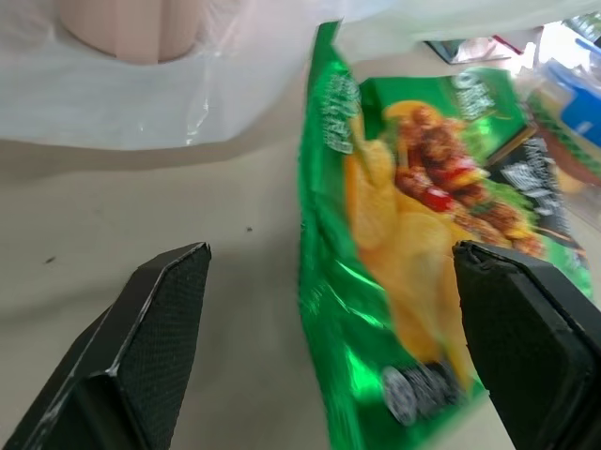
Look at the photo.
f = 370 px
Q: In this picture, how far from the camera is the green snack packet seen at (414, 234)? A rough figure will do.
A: 0.13 metres.
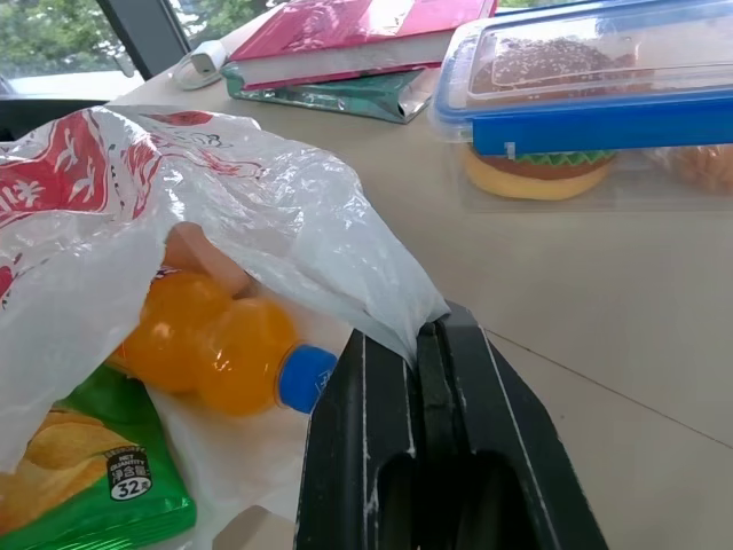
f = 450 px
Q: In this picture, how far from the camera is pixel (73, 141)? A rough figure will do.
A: 0.19 metres.
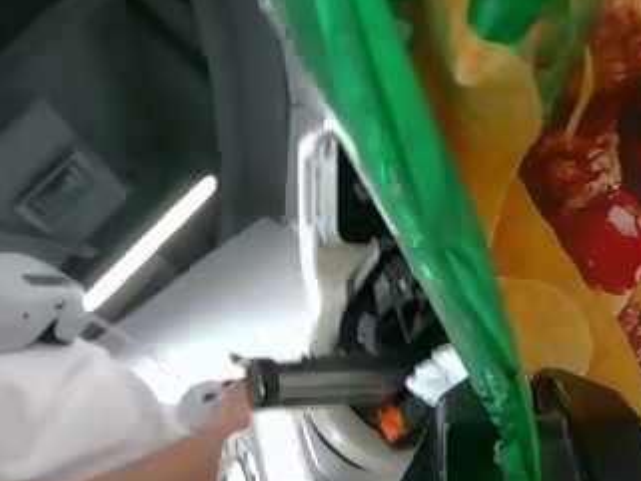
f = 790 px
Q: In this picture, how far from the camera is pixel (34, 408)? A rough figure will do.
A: 0.67 metres.
